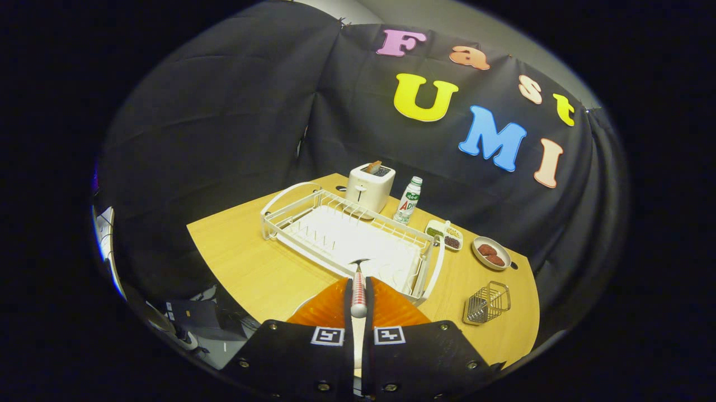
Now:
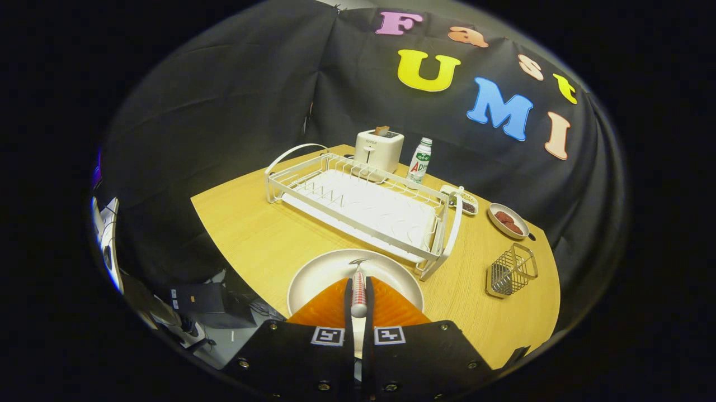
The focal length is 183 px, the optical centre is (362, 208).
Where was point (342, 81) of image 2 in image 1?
[338, 106]
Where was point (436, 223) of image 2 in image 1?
[420, 262]
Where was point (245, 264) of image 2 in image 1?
[247, 300]
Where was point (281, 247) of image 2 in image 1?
[278, 285]
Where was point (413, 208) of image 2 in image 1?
[399, 247]
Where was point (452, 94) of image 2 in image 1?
[446, 124]
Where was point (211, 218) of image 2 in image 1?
[209, 250]
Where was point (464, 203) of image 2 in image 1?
[449, 239]
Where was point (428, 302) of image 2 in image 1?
hidden
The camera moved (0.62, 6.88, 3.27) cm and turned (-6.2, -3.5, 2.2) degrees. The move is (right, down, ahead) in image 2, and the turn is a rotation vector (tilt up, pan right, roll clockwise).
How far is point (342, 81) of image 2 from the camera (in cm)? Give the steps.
Same point in image 1: (338, 106)
Lens distortion: too large to triangulate
Depth ~ 78.8 cm
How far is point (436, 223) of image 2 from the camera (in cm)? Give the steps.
Same point in image 1: (420, 262)
Lens distortion: too large to triangulate
Depth ~ 43.8 cm
